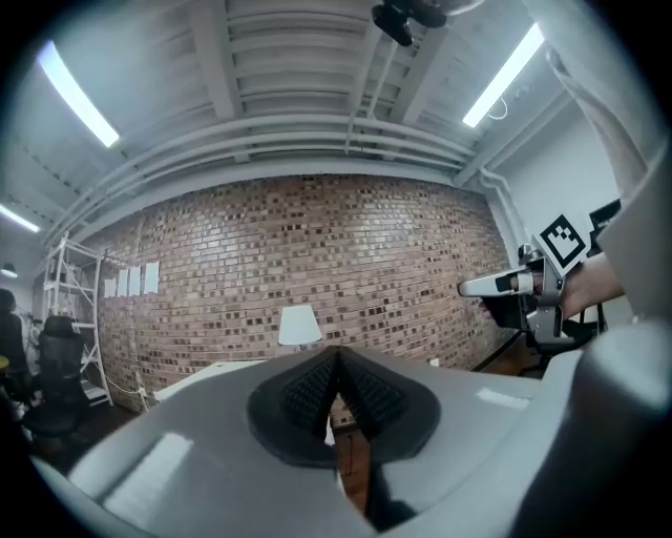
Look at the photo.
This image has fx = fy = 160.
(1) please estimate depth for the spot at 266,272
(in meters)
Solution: Maybe 1.172 m.
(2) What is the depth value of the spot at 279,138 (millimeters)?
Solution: It's 1123 mm away.
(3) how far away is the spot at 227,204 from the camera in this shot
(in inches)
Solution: Looks like 49.4 in.
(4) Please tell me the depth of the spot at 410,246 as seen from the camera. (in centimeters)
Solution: It's about 144.1 cm away.
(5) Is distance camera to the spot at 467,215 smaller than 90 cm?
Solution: no
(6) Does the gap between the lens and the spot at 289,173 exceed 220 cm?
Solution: no
